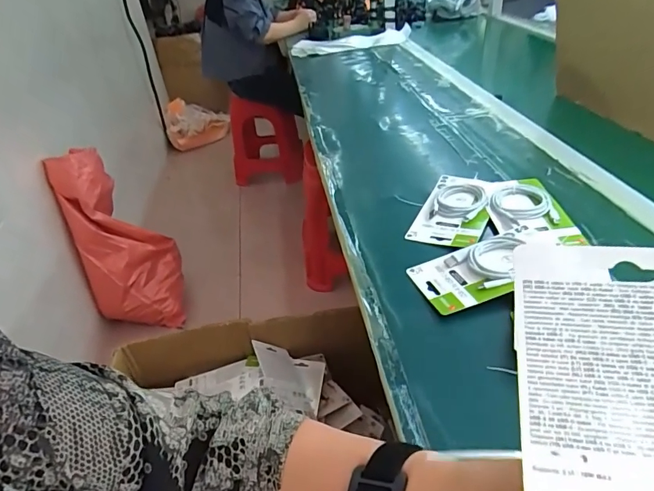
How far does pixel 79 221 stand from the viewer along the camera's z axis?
4.646 feet

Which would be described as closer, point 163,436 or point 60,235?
point 163,436

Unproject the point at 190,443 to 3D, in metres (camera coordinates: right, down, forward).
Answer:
(-0.093, 0.136, 0.302)

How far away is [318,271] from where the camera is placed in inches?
65.44

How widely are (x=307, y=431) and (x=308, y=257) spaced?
4.532ft

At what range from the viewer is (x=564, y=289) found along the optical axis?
0.21 m

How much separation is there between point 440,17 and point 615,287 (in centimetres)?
193.1

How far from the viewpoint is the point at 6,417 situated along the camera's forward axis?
0.20m

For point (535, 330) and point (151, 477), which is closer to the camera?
point (535, 330)

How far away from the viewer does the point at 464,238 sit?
0.62 m

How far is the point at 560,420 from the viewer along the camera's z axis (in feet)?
0.64

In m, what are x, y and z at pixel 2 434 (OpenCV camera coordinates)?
(-0.150, 0.088, 0.203)

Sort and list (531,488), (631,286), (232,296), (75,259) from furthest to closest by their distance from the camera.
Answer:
(232,296) → (75,259) → (631,286) → (531,488)

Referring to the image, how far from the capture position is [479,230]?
0.63 meters

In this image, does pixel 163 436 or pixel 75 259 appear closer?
pixel 163 436

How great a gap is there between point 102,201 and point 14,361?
4.498 feet

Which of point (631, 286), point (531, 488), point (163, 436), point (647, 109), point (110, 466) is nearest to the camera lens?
point (531, 488)

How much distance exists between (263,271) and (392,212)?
5.554 feet

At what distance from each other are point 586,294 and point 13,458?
28.0cm

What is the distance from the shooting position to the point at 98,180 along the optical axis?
1.41m

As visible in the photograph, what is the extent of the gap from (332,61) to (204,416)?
146.9cm

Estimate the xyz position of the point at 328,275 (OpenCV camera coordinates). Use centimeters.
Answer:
(0.3, 11.2, 165.1)

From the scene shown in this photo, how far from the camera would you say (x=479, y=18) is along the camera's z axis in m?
1.92
